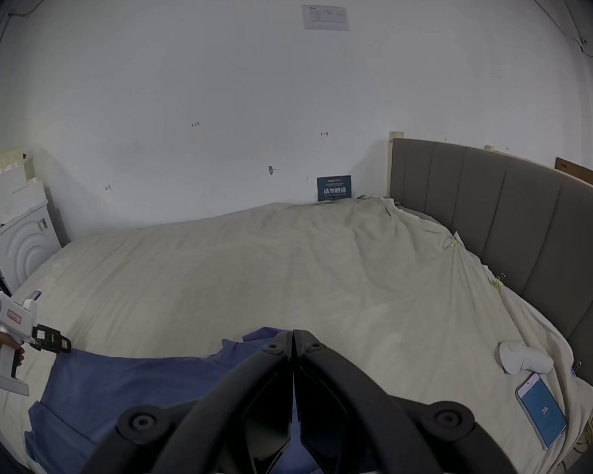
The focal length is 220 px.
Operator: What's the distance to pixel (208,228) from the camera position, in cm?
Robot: ~85.8 centimetres
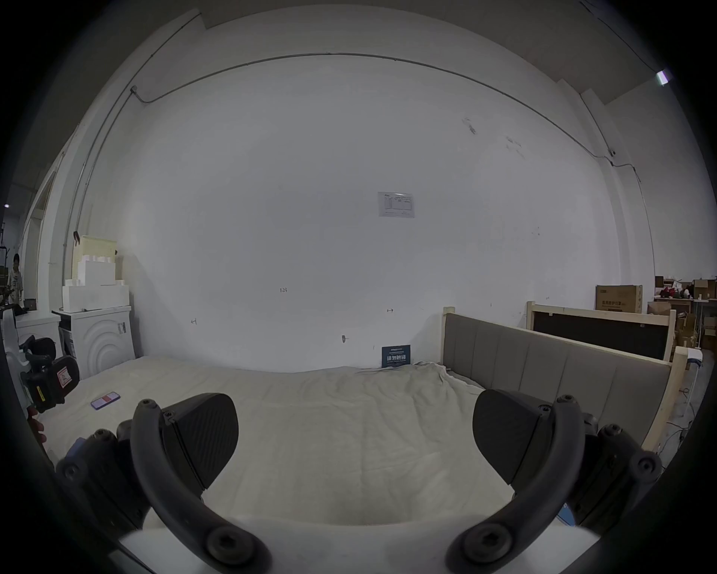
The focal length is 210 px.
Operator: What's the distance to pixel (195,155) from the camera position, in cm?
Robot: ~107.3 centimetres
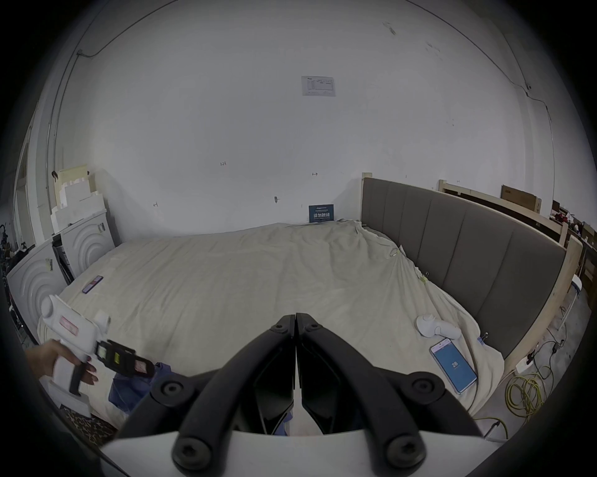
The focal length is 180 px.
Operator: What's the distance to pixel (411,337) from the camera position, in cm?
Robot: ~33.9 centimetres
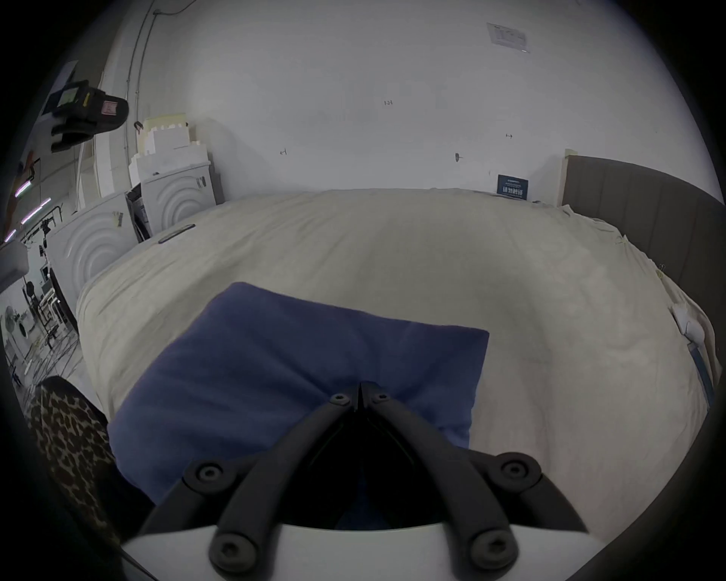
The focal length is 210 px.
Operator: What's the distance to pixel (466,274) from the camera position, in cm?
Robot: ~25.2 centimetres
